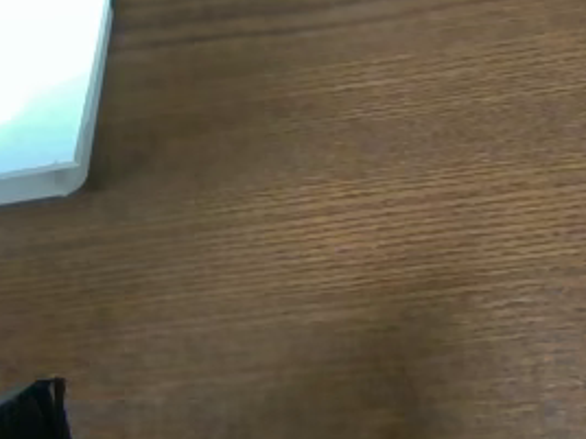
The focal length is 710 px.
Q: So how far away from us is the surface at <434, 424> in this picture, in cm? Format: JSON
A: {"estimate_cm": 19.8}
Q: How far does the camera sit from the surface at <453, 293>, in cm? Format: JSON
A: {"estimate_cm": 21.2}
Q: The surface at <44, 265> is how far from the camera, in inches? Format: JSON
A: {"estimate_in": 10.4}
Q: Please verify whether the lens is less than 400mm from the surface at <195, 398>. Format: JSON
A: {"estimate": true}
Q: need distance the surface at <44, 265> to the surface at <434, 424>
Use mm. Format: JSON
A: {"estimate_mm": 147}
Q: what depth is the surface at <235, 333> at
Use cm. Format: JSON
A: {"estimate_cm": 23.0}
